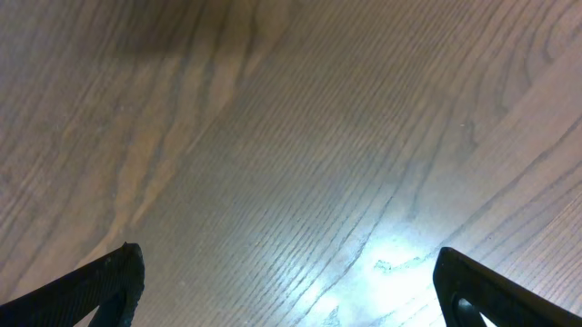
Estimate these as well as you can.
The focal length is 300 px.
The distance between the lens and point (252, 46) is 22.3 cm.
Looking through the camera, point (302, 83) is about 22.9 cm away.
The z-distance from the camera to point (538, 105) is 23.7 cm.
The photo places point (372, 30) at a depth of 22.4 cm.
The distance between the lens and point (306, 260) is 25.1 cm.
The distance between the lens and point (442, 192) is 24.6 cm.
